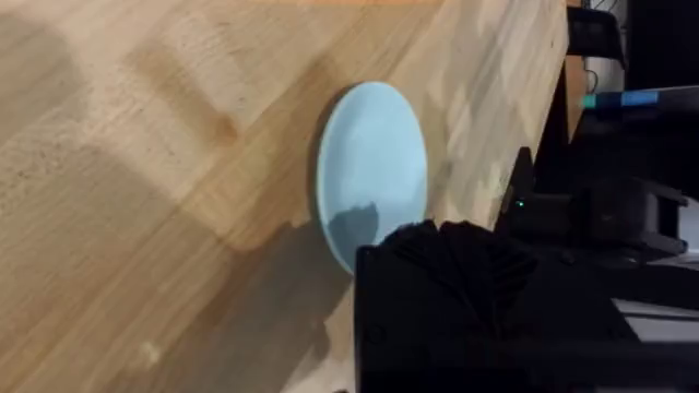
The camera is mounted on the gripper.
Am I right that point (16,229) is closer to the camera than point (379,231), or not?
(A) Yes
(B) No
(A) Yes
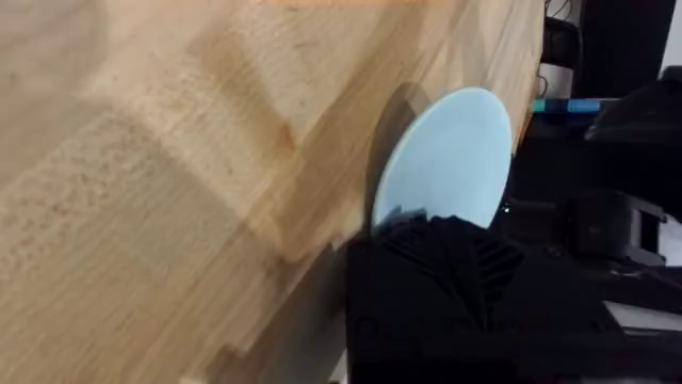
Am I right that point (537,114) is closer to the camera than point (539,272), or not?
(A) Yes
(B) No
(B) No
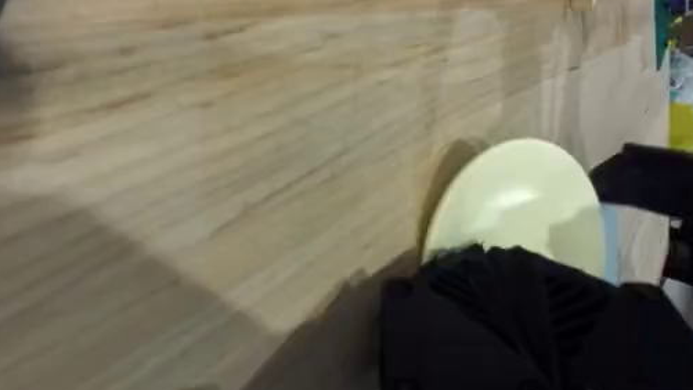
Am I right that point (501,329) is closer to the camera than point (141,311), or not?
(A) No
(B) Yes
(A) No
